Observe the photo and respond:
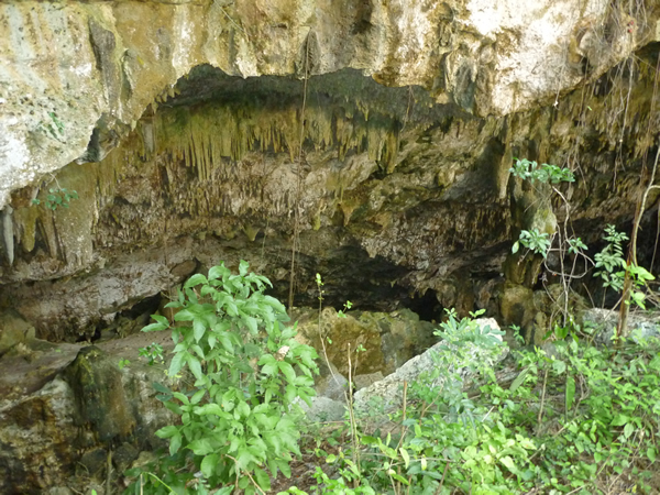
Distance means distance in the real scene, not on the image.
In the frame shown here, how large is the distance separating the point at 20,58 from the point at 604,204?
7.97m

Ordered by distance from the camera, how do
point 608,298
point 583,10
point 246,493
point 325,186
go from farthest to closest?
1. point 608,298
2. point 325,186
3. point 583,10
4. point 246,493

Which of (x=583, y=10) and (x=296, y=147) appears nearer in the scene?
(x=583, y=10)

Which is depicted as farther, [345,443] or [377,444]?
[345,443]

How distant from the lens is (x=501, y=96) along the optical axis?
13.0 ft

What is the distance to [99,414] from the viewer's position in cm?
545

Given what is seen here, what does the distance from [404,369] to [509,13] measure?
2.86m

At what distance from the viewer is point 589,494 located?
92.1 inches

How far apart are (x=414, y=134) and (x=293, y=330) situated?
4.12 m

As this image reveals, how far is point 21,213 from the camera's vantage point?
15.2 ft

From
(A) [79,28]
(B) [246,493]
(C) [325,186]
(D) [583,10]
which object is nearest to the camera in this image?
(B) [246,493]

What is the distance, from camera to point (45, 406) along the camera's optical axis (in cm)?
535

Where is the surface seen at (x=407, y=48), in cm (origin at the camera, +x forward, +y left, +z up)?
(357, -54, 137)

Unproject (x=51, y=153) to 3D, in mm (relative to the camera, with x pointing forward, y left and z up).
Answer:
(2877, 1552, 523)

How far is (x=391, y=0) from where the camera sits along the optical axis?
11.0 ft

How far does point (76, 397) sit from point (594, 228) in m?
8.22

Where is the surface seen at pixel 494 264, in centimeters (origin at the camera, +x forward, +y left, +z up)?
(929, -295, -31)

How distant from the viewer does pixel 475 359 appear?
3.03 meters

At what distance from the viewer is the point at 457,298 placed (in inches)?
382

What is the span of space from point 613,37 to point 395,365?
525 centimetres

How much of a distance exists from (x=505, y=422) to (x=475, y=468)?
87cm

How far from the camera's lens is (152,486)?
209cm

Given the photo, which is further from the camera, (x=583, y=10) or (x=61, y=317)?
(x=61, y=317)
